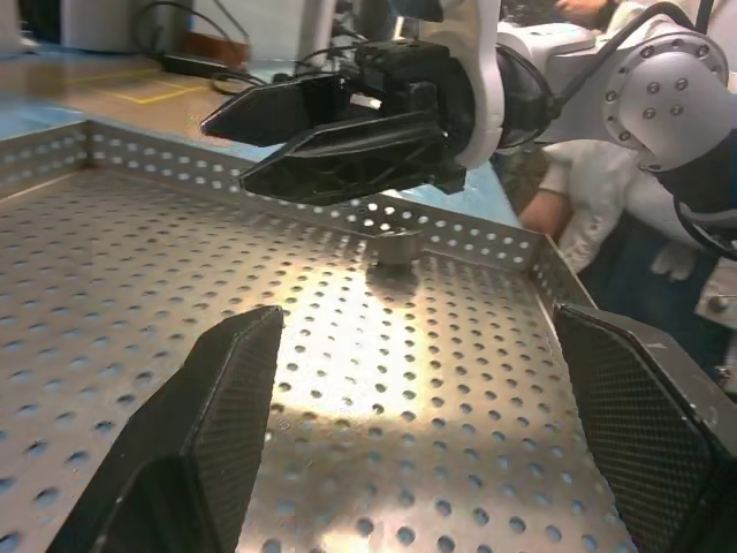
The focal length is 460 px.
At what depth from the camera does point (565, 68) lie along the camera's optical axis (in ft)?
0.71

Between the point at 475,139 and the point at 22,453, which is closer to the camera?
the point at 22,453

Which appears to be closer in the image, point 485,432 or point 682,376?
point 682,376

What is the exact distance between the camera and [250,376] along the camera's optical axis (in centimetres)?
8.0

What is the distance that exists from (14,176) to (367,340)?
268 mm

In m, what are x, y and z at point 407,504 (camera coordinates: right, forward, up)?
(0.014, 0.172, -0.087)

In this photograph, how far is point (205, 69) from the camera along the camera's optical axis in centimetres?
83.6

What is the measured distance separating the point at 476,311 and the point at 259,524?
0.20m

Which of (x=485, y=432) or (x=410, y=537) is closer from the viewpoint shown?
(x=410, y=537)

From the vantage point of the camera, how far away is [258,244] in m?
0.33

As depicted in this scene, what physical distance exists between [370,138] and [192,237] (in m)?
0.20

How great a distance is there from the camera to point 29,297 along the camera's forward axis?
22.2 centimetres

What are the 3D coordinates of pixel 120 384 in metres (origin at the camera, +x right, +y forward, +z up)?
(-0.106, 0.189, -0.045)

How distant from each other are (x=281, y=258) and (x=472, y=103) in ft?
0.58

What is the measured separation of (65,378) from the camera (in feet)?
0.60

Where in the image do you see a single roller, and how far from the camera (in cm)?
(396, 245), 33.9 cm

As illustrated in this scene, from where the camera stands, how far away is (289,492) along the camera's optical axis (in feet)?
0.54

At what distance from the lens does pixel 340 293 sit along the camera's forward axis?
295 mm
